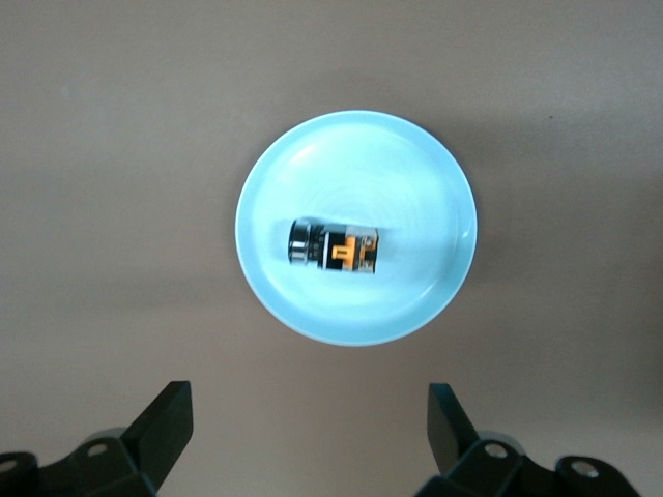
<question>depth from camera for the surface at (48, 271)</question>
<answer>0.346 m</answer>
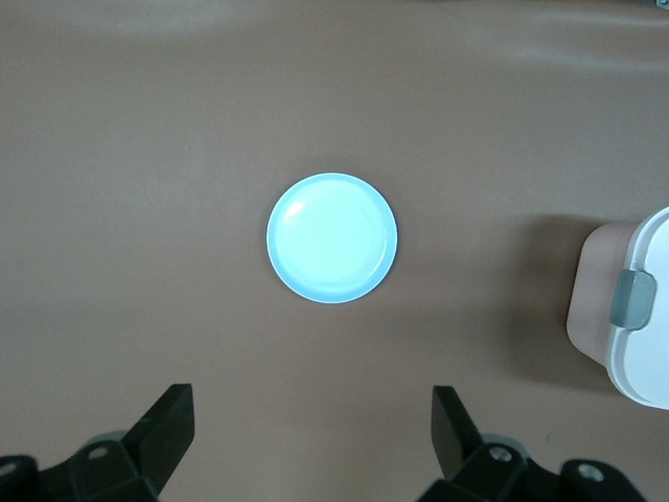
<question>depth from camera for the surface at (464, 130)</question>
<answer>0.585 m</answer>
